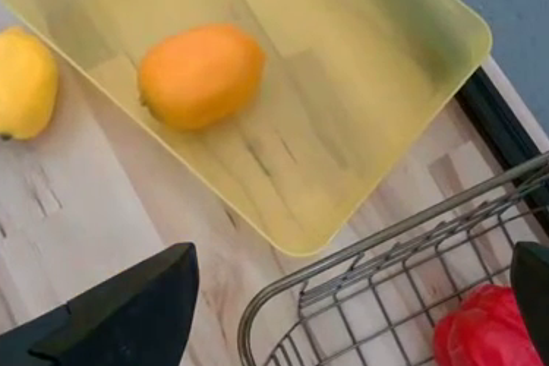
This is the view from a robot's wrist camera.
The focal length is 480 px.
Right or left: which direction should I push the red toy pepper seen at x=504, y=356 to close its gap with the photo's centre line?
left

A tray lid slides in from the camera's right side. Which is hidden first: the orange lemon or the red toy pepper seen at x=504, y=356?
the red toy pepper

